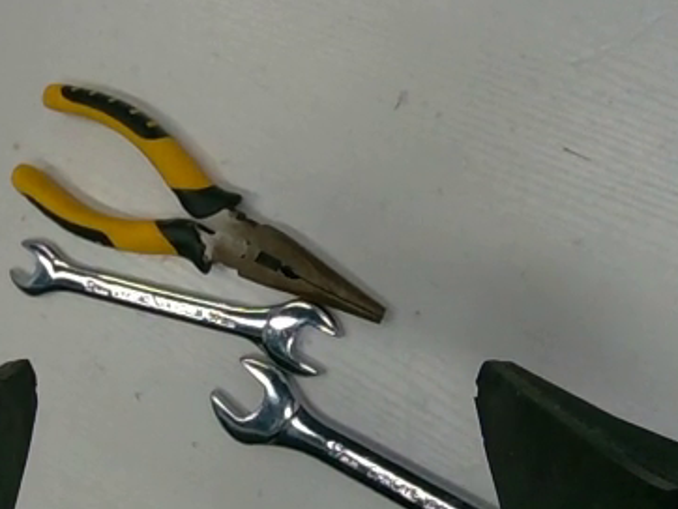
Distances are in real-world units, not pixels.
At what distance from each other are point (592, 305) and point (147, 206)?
6.76 inches

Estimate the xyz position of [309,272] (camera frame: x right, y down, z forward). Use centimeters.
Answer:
(-1.1, 0.7, 27.1)

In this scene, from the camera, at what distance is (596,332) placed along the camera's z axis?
0.26 metres

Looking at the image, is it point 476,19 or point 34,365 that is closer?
point 476,19

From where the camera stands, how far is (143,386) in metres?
0.30

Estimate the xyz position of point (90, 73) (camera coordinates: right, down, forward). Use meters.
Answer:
(-0.104, -0.076, 0.301)

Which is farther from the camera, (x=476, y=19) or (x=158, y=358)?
(x=158, y=358)

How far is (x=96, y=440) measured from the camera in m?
0.31

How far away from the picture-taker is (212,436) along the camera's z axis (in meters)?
0.29

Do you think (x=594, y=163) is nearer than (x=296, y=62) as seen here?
Yes

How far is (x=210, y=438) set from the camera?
29.2cm

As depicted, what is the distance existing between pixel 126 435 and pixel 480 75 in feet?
0.65

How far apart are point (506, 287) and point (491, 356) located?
0.082 feet

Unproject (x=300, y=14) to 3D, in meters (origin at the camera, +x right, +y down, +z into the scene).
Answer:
(-0.015, -0.090, 0.277)

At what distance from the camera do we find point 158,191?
0.29 meters

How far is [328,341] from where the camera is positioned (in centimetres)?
27.8

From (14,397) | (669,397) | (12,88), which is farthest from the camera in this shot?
(12,88)

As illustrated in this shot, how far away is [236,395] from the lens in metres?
0.29

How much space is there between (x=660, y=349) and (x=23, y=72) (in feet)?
0.89

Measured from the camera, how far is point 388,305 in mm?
272

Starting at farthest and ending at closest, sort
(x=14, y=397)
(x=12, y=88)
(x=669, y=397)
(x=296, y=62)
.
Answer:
(x=12, y=88) → (x=296, y=62) → (x=669, y=397) → (x=14, y=397)

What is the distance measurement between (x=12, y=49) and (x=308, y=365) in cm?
18.9

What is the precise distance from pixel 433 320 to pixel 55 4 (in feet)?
0.67
